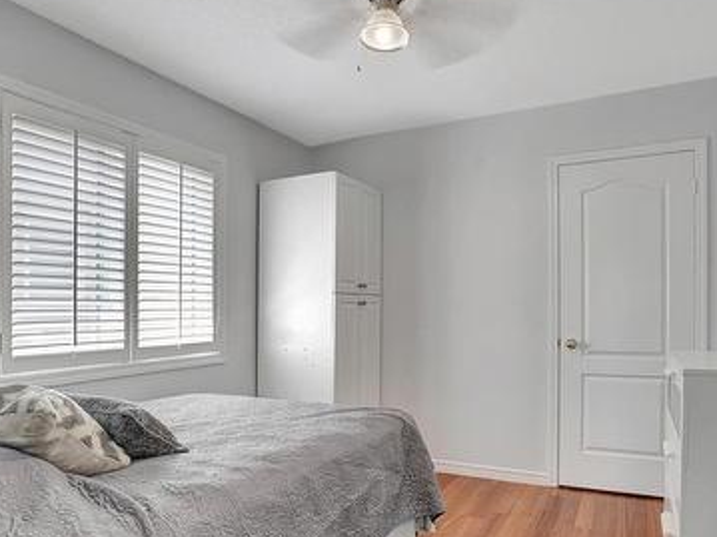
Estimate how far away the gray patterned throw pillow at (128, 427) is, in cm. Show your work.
Edges: (69, 395), (187, 451)
Real span ≈ 42.7 cm
Apparent span = √((187 - 69)² + (451 - 395)²) = 131 px
Focal length ≈ 500 px
Distance = focal length × real span / apparent span = 500 × 42.7 / 131 = 163.0 cm
